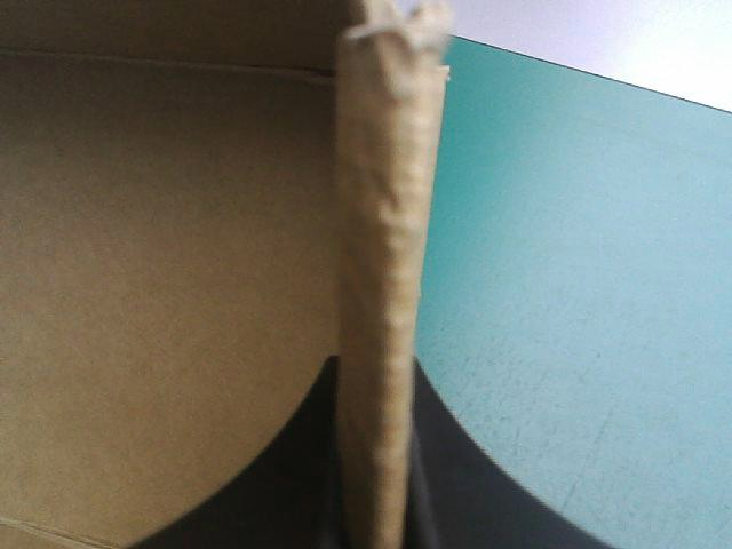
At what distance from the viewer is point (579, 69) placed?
51.6cm

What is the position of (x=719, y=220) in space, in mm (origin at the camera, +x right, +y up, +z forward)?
(268, 21, 430)

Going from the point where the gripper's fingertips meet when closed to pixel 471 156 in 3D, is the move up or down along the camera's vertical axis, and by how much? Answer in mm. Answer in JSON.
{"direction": "up", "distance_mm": 110}

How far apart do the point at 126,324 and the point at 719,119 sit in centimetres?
49.3

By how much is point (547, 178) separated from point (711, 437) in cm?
21.6

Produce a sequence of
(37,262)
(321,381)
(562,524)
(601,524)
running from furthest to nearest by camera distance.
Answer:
(601,524), (37,262), (321,381), (562,524)

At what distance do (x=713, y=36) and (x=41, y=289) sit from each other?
0.577m

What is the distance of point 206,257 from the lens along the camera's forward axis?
16.6 centimetres

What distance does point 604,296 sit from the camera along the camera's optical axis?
412 mm

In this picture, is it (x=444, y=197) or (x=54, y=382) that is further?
(x=444, y=197)

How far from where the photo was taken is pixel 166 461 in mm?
177

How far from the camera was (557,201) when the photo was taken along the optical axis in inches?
17.82

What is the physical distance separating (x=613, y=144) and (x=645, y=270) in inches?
4.60

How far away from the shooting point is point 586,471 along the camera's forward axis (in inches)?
14.12

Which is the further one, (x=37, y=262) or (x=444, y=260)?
(x=444, y=260)

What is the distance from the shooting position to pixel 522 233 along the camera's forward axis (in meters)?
0.442

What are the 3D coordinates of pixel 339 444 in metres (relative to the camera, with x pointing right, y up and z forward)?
(-0.004, -0.029, 0.084)

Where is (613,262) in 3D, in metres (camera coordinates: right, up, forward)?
(0.185, -0.011, 0.423)

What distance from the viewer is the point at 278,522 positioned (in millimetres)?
63

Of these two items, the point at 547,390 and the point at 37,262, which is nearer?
the point at 37,262

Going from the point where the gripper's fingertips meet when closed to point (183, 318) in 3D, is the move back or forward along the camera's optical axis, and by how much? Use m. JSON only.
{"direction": "forward", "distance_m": 0.048}

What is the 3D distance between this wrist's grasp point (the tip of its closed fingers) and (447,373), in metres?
0.284

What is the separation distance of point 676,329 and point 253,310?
340 mm

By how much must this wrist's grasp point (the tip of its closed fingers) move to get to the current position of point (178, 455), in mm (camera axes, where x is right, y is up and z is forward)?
(-59, -32, 54)

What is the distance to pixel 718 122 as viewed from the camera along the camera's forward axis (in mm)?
473

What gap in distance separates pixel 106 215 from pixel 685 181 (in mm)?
435

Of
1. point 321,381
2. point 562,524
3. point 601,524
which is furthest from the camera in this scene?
point 601,524
